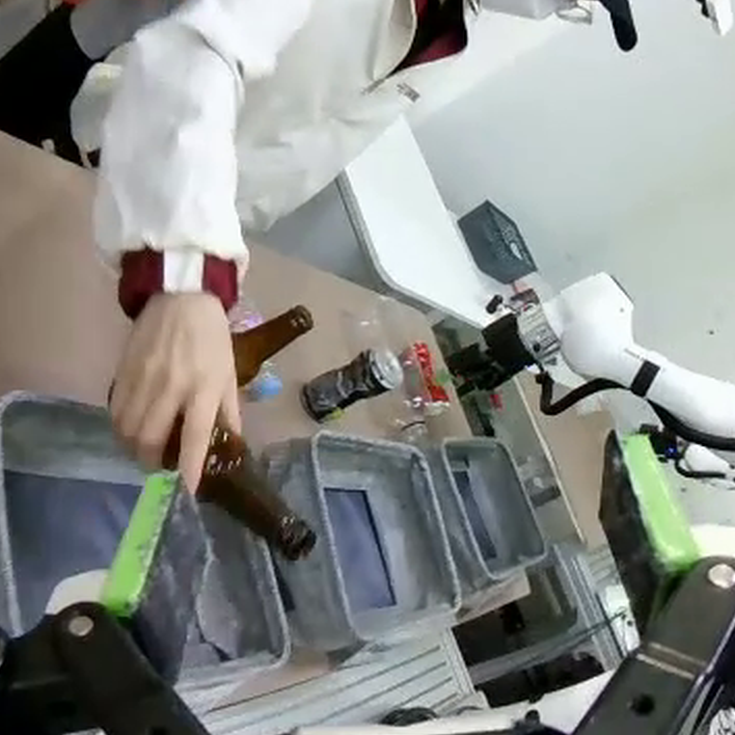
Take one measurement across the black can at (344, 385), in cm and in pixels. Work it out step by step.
True size ≈ 13.9 cm
Endpoints: (303, 405), (397, 361)
Size in pixels = √((397 − 303)² + (405 − 361)²) = 104 px
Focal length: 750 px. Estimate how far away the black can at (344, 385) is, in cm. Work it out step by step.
Distance from the camera = focal length × true size ÷ size in pixels = 750 × 13.9 ÷ 104 = 100.2 cm
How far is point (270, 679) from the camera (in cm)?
66.3
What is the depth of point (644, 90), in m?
2.803
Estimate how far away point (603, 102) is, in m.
2.828
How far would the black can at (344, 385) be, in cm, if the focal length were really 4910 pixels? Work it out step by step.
Distance from the camera = focal length × true size ÷ size in pixels = 4910 × 13.9 ÷ 104 = 656.2 cm
